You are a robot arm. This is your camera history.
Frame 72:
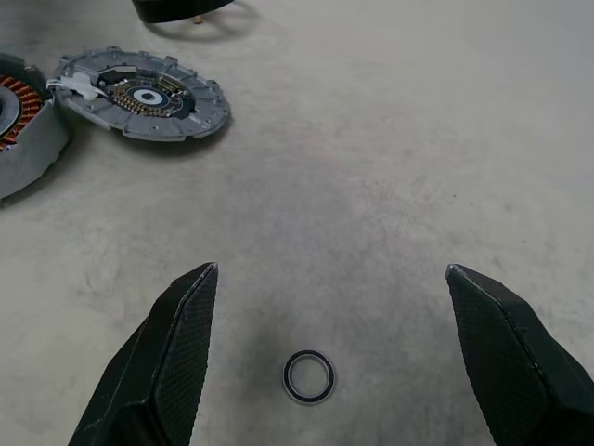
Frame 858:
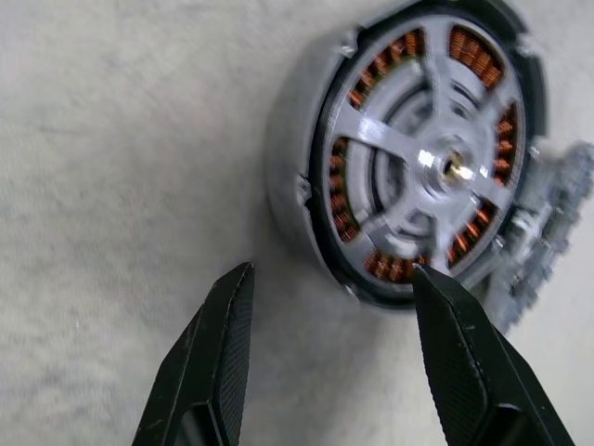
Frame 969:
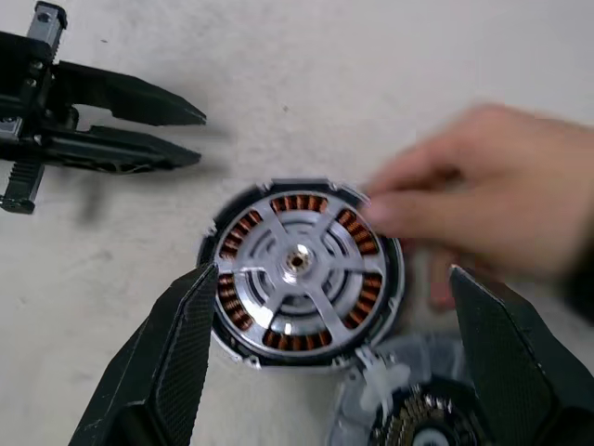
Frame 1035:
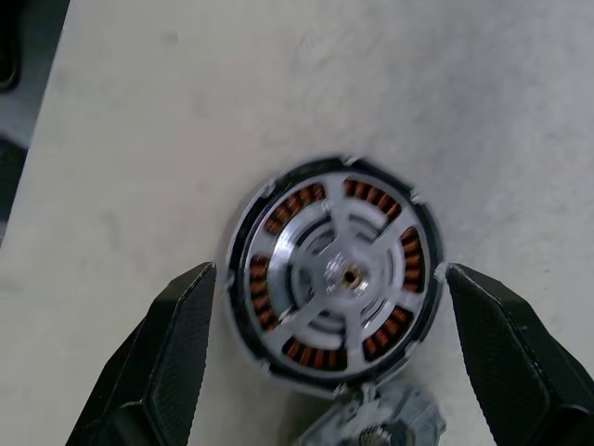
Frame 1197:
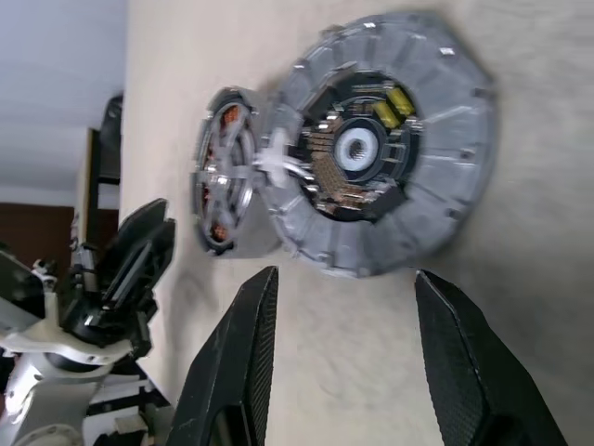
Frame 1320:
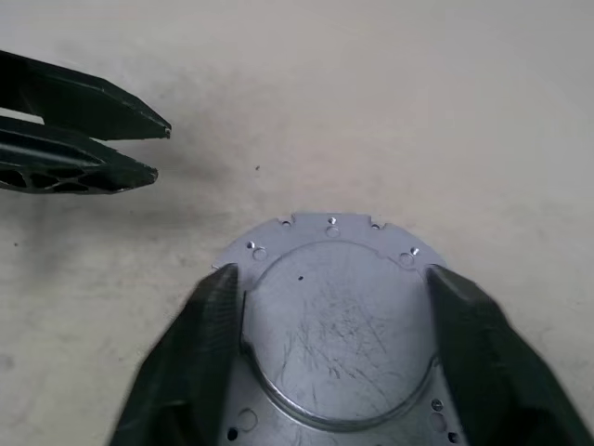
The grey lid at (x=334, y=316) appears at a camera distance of 9.9 cm.
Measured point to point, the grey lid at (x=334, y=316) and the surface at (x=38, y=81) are 12.7 cm apart.
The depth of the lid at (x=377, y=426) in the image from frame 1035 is 13.8 cm.
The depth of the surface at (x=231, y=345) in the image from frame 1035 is 13.9 cm.
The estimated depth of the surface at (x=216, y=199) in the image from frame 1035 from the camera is 13.8 cm.
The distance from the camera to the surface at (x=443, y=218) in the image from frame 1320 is 13.9 cm.
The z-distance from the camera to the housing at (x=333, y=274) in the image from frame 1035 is 13.2 cm.
